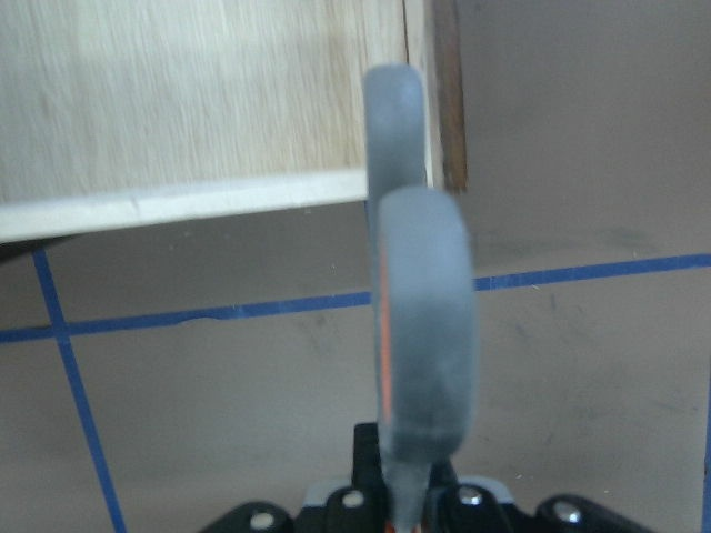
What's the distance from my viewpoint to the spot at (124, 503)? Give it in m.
0.417 m
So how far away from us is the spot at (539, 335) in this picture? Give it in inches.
14.7 in
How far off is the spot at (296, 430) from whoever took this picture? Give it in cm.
39.7 cm
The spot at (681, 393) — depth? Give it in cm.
38.3 cm
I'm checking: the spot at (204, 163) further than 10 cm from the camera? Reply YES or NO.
YES
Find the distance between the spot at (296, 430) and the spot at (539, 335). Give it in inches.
7.7 in
